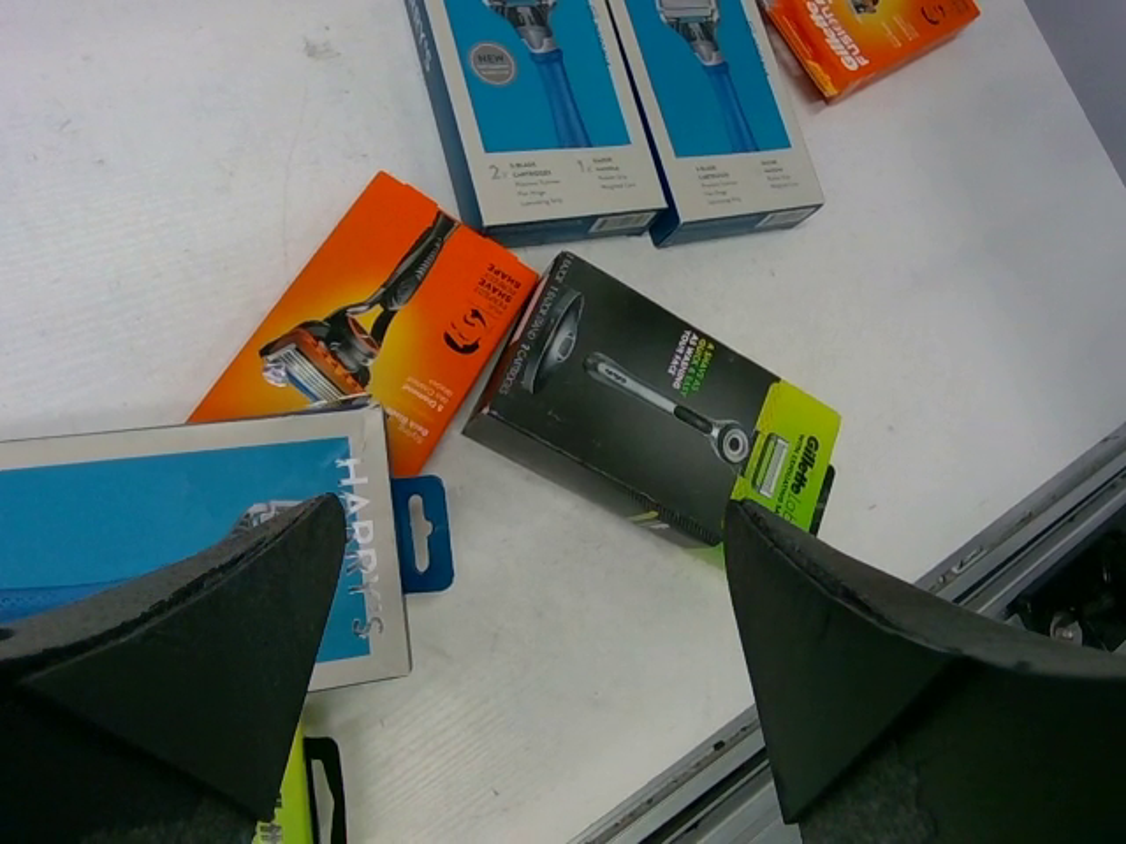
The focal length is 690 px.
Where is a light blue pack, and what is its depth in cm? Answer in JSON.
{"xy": [541, 130], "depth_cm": 38.0}
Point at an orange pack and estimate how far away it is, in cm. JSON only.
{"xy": [396, 315], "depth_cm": 34.2}
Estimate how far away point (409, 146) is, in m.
0.389
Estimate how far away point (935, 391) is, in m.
0.484
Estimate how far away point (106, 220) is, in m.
0.330
